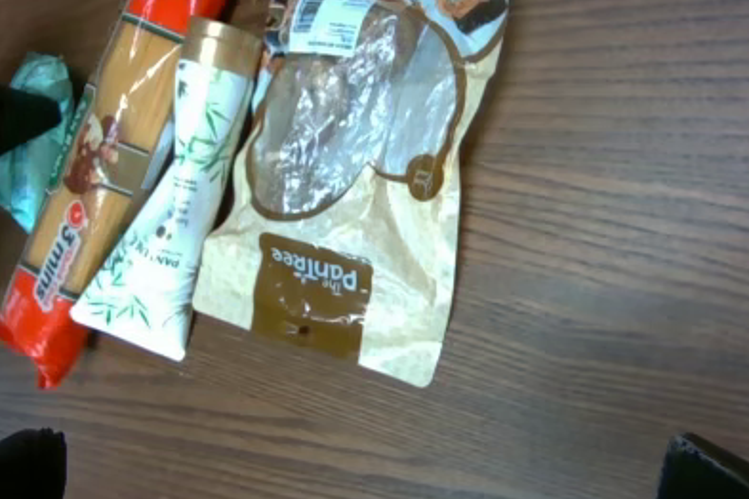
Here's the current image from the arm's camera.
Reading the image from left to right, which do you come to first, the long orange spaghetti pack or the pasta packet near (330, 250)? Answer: the long orange spaghetti pack
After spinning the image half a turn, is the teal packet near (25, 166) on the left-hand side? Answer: no
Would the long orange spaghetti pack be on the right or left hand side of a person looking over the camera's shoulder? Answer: left
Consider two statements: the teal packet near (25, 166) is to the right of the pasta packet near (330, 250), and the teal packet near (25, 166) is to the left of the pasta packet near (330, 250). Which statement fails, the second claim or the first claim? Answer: the first claim
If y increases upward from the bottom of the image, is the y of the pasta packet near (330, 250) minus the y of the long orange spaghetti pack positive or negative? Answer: negative
